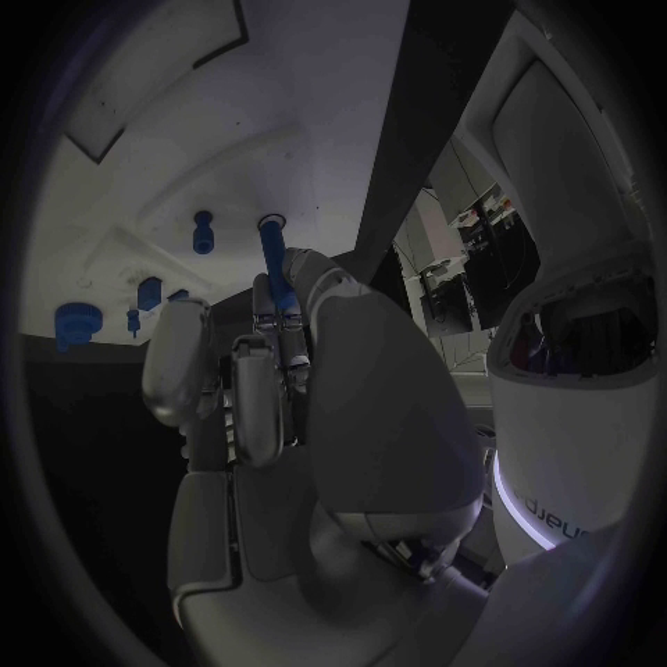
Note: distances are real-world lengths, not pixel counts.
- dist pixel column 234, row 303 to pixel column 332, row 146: 225 mm
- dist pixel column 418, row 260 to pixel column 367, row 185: 1505 mm
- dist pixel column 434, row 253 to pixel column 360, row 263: 1310 mm
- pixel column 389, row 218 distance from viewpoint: 199 mm
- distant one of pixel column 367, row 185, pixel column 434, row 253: pixel column 434, row 253
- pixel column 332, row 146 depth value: 93 mm
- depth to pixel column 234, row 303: 255 mm
